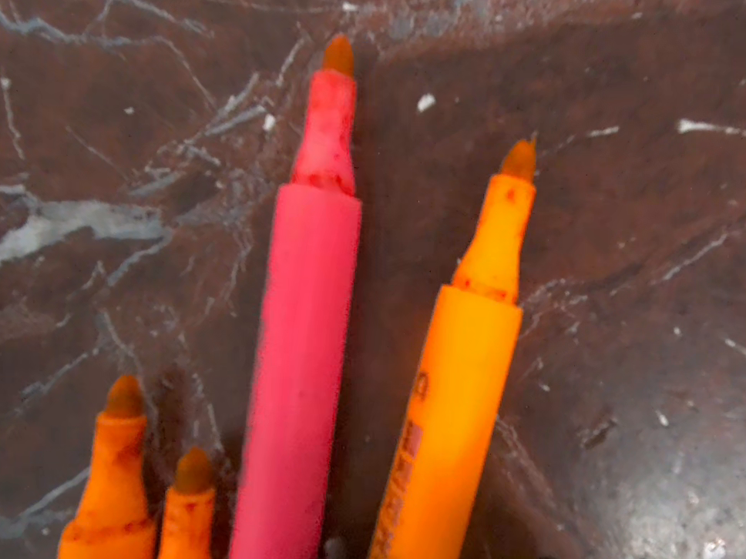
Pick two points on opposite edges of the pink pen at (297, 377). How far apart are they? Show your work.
True size ≈ 1.5 cm
Opposite edges: (254, 372), (340, 383)
Size in the image = √((340 − 254)² + (383 − 372)²) = 87 px
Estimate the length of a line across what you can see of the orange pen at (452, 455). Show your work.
True size ≈ 1.5 cm
Opposite edges: (399, 442), (484, 464)
Size in the image = √((484 − 399)² + (464 − 442)²) = 88 px
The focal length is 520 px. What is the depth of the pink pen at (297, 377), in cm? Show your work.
Depth = focal length × true size ÷ size in the image = 520 × 1.5 ÷ 87 = 9.0 cm
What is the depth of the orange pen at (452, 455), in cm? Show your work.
Depth = focal length × true size ÷ size in the image = 520 × 1.5 ÷ 88 = 8.9 cm
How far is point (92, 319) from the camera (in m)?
0.104
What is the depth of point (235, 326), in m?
0.102
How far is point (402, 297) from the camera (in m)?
0.099
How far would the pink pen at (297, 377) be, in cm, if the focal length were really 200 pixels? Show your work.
Depth = focal length × true size ÷ size in the image = 200 × 1.5 ÷ 87 = 3.4 cm
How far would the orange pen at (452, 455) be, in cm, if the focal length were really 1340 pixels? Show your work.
Depth = focal length × true size ÷ size in the image = 1340 × 1.5 ÷ 88 = 22.8 cm
